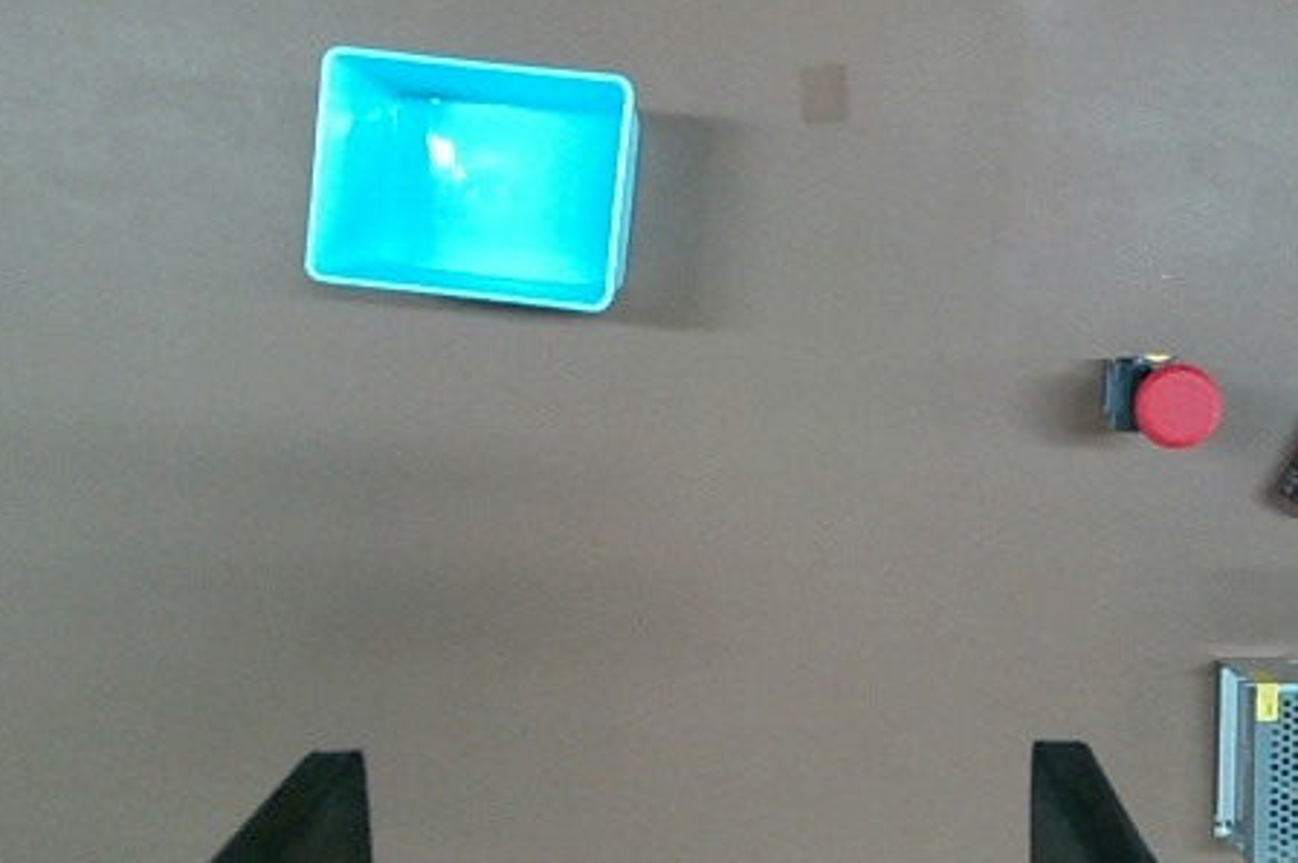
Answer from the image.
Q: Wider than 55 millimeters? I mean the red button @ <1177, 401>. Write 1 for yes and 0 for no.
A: 0
